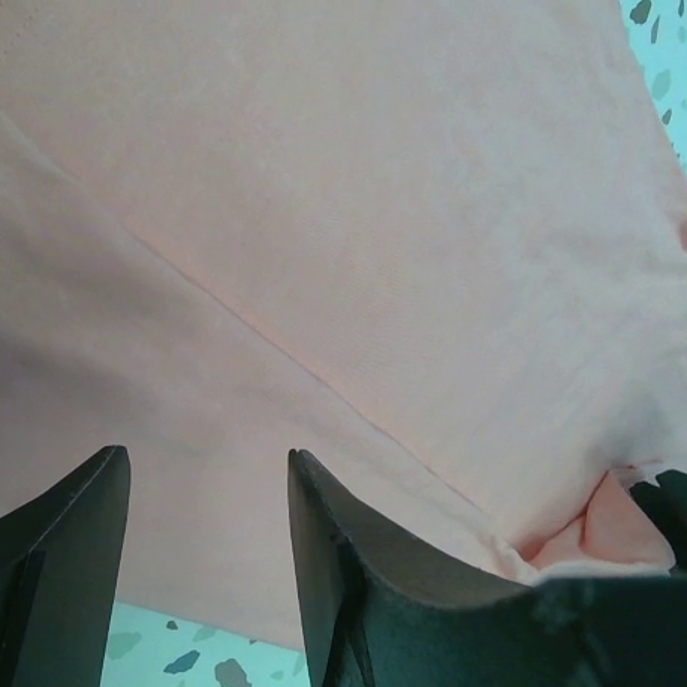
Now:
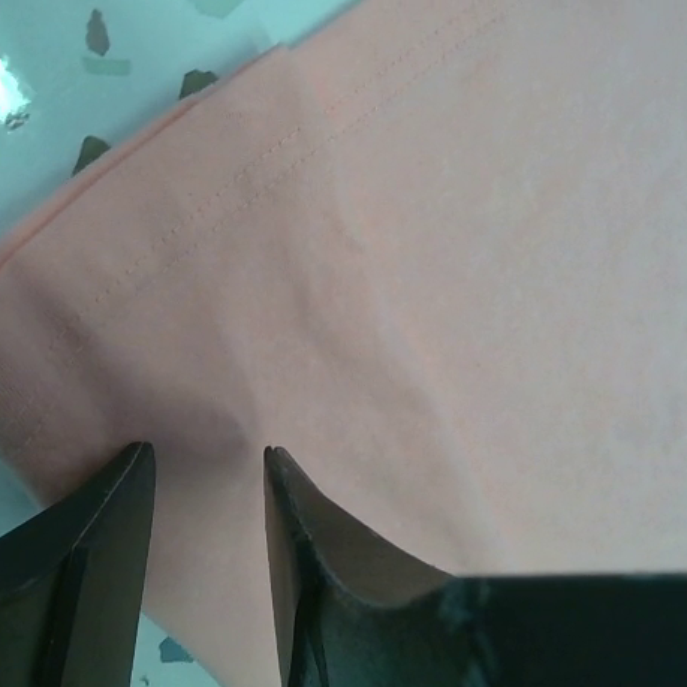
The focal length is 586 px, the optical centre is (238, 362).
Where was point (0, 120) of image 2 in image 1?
out of view
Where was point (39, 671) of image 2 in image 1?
on the gripper
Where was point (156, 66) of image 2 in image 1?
out of view
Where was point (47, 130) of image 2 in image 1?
out of view
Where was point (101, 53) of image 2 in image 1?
out of view
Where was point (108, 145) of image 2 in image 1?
out of view
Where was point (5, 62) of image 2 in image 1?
out of view
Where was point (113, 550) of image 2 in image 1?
on the gripper
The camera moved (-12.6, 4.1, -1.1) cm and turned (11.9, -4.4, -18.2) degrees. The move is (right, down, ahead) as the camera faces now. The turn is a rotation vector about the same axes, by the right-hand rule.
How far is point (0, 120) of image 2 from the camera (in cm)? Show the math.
Match in image 1: out of view, so can't triangulate
Depth ≈ 12.1 cm
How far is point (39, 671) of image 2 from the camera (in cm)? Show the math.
Match in image 1: it moves with the camera, so can't triangulate
Depth ≈ 6.2 cm
